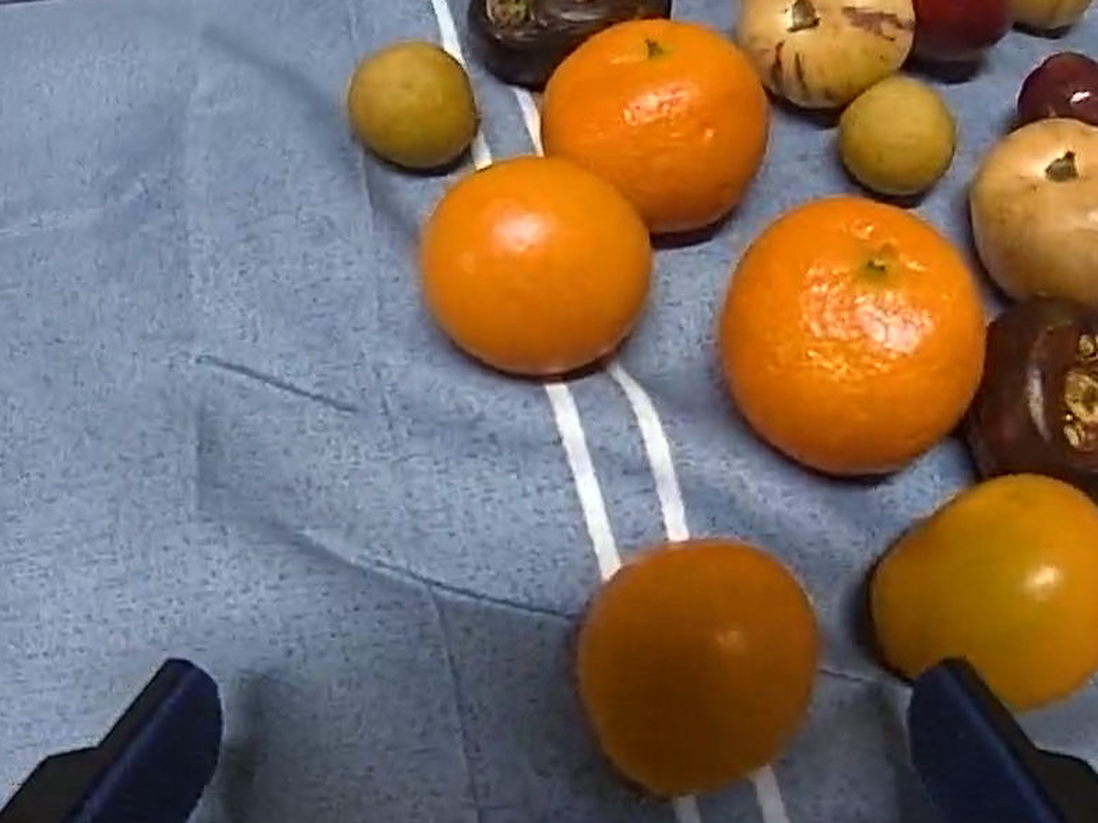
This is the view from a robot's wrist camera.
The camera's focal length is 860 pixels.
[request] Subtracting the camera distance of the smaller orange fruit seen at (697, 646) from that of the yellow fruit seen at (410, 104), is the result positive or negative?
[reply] Positive
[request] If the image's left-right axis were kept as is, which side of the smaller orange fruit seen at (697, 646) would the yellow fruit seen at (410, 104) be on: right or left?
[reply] Left
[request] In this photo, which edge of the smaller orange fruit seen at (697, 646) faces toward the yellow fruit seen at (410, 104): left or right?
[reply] Left
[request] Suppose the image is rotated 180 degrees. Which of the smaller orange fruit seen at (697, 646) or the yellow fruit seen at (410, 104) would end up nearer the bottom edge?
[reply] The yellow fruit
